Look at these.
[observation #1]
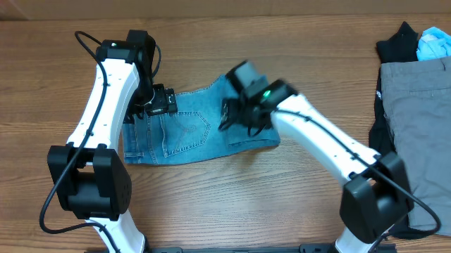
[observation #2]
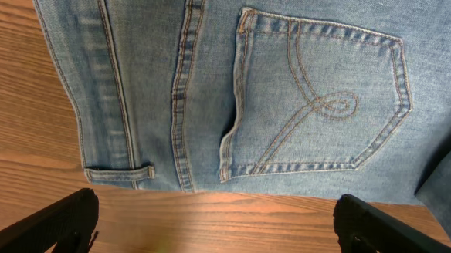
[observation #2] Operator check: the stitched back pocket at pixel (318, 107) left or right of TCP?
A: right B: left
A
